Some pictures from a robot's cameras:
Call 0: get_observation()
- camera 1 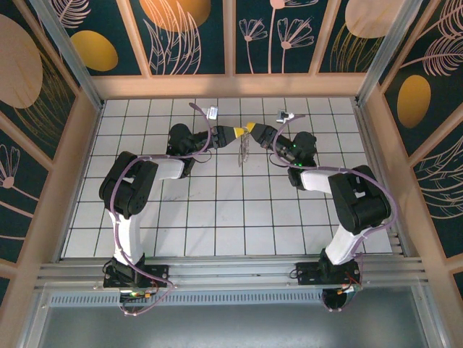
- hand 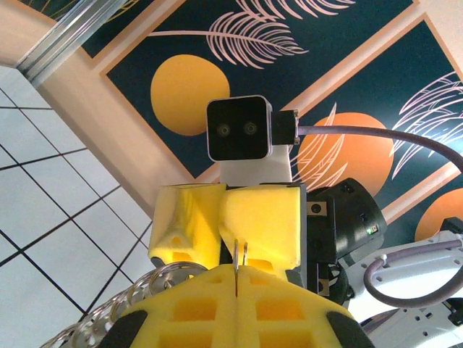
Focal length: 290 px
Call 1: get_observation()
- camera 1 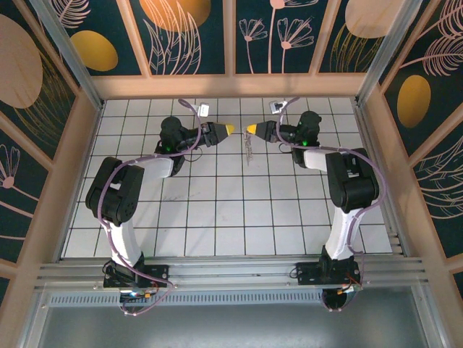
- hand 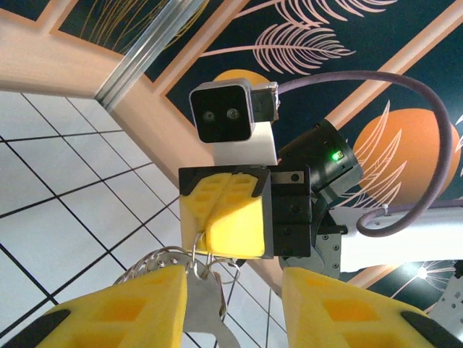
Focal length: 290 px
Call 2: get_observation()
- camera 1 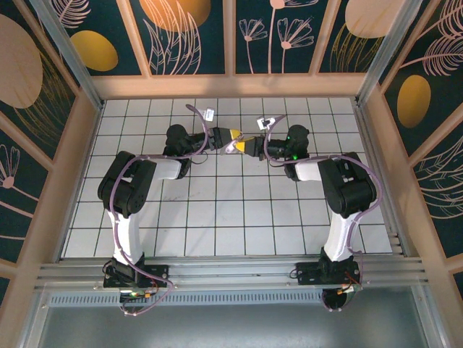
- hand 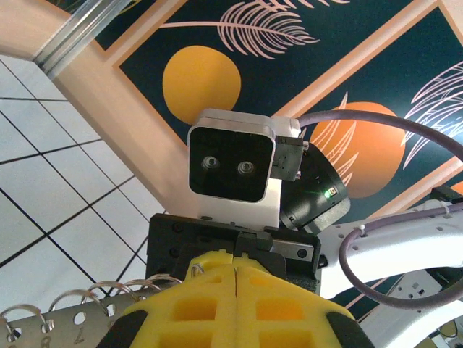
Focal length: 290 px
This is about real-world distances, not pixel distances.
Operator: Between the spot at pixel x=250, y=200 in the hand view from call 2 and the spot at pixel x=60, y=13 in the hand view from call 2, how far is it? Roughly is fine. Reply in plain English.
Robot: distance from the spot at pixel x=60, y=13 in the hand view from call 2 to the spot at pixel x=250, y=200 in the hand view from call 2 is roughly 0.63 meters
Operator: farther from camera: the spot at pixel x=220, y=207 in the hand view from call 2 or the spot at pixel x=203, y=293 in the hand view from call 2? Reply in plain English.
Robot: Of the spot at pixel x=220, y=207 in the hand view from call 2 and the spot at pixel x=203, y=293 in the hand view from call 2, the more remote from the camera is the spot at pixel x=220, y=207 in the hand view from call 2.
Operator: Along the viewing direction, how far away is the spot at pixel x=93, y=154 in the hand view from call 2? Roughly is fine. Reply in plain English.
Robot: The spot at pixel x=93, y=154 in the hand view from call 2 lies at roughly 0.53 meters from the camera.
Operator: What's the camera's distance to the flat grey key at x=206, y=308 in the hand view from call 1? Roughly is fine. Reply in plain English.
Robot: The distance from the camera to the flat grey key at x=206, y=308 in the hand view from call 1 is 0.14 meters.
